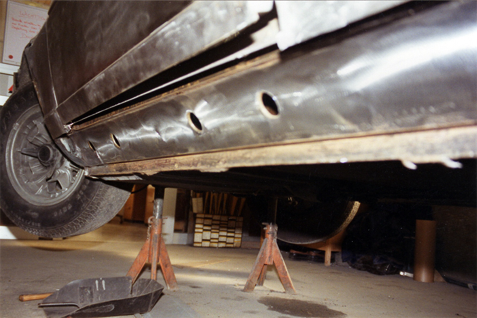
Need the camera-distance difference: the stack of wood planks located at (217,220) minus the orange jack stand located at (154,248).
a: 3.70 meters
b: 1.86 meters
b
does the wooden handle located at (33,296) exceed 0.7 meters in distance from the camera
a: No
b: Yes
b
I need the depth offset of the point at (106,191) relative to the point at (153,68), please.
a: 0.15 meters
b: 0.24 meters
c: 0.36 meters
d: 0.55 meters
d
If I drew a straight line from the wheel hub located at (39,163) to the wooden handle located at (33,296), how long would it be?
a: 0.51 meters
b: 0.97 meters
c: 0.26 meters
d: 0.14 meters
a
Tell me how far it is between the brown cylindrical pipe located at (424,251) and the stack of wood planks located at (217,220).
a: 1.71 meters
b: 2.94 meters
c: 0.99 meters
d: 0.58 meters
a
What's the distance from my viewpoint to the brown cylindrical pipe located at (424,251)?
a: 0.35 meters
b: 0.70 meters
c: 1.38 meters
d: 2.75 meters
d
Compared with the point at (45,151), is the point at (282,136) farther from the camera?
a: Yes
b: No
b
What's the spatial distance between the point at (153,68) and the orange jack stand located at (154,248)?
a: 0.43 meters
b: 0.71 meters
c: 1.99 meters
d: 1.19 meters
d
